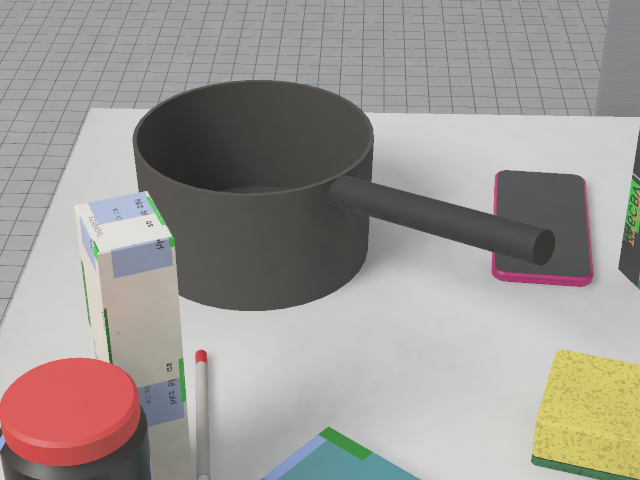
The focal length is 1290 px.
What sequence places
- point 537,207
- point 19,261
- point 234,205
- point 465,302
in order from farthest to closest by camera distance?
point 19,261 > point 537,207 > point 465,302 > point 234,205

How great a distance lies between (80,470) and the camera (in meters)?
0.591

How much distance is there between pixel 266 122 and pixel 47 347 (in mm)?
254

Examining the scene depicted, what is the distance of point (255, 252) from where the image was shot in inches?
33.92

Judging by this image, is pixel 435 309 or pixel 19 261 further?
pixel 19 261

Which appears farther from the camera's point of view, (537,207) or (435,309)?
(537,207)

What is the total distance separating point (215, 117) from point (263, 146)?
4.6cm

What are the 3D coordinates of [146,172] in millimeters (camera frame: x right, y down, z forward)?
(-117, -46, 870)

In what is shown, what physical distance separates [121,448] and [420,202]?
11.10 inches

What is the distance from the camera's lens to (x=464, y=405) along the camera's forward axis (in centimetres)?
80.6

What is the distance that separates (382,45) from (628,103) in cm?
71.4

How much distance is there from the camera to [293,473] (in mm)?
715

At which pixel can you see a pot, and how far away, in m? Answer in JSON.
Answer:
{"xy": [291, 225], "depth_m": 0.855}

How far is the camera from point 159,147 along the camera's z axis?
3.131 ft

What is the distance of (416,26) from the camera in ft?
11.607

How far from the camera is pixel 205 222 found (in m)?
0.854

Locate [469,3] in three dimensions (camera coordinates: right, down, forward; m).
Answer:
(0.427, -0.675, 3.671)

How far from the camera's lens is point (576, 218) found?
38.36 inches

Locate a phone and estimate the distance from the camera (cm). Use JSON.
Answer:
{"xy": [554, 212], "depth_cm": 98.1}
